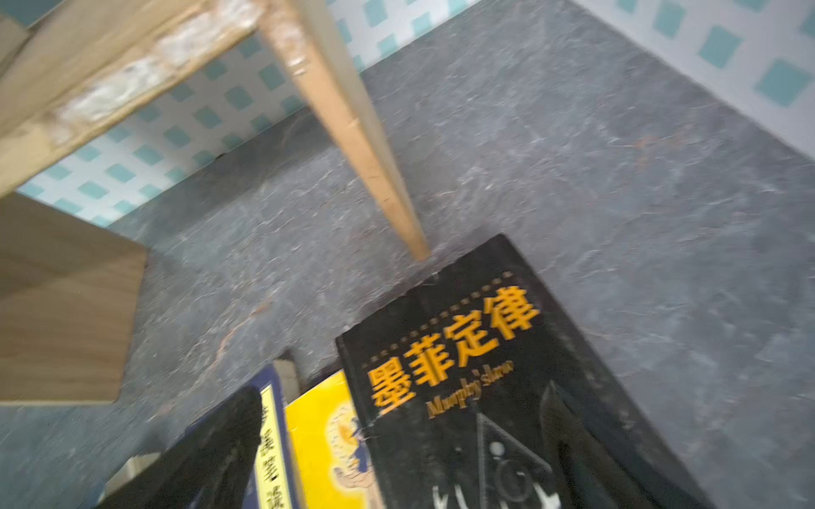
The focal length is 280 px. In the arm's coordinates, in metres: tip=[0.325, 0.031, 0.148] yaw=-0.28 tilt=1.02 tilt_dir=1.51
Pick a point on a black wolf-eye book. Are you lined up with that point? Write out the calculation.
Black wolf-eye book: pixel (454, 361)
Spot straight below the gripper: (450, 409)
Gap right in the picture ≈ 0.005 m
Gap up in the picture ≈ 0.025 m
Picture right, in the arm's axes = (cos(yaw), sin(yaw)) = (cos(-0.28), sin(-0.28)) = (0.961, -0.276)
Picture up, in the arm's axes = (-sin(yaw), cos(yaw)) = (0.276, 0.961)
Move = gap right × picture right + gap up × picture up = 0.005 × (0.961, -0.276) + 0.025 × (0.276, 0.961) = (0.012, 0.023) m
New position = tip + move = (0.325, 0.031) + (0.012, 0.023) = (0.337, 0.054) m
Length of the move = √(0.012² + 0.023²) = 0.026 m
Lined up (within 0.02 m)? 0.026 ≥ 0.02, so no
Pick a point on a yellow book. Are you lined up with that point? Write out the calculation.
Yellow book: pixel (332, 458)
Spot straight below the gripper: (450, 409)
Gap right in the picture ≈ -0.089 m
Gap up in the picture ≈ -0.027 m
Picture right, in the arm's axes = (cos(yaw), sin(yaw)) = (cos(-0.28), sin(-0.28)) = (0.961, -0.276)
Picture up, in the arm's axes = (-sin(yaw), cos(yaw)) = (0.276, 0.961)
Move = gap right × picture right + gap up × picture up = -0.089 × (0.961, -0.276) + (-0.027) × (0.276, 0.961) = (-0.093, -0.001) m
New position = tip + move = (0.325, 0.031) + (-0.093, -0.001) = (0.232, 0.030) m
Length of the move = √((-0.093)² + (-0.001)²) = 0.093 m
Lined up (within 0.02 m)? 0.093 ≥ 0.02, so no
